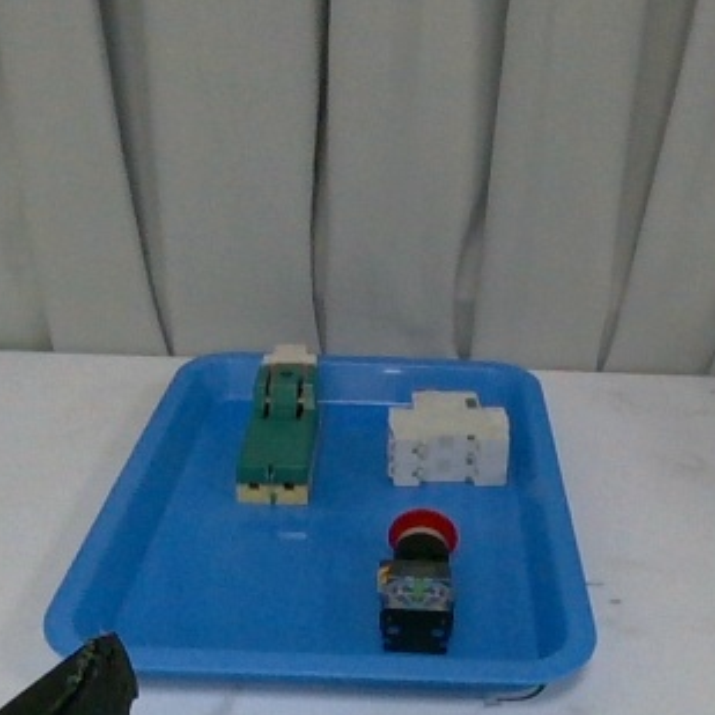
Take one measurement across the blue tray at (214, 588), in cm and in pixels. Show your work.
True size ≈ 26.2 cm
Edges: (102, 510), (572, 530)
Size in pixels = √((572 - 102)² + (530 - 510)²) = 470 px
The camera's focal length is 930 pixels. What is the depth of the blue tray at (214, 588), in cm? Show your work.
Distance = focal length · true size / size in pixels = 930 · 26.2 / 470 = 51.8 cm
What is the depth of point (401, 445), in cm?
58.3
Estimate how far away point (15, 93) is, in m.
0.621
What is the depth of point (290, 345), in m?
0.735
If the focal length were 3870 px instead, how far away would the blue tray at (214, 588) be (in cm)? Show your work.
Distance = focal length · true size / size in pixels = 3870 · 26.2 / 470 = 215.7 cm
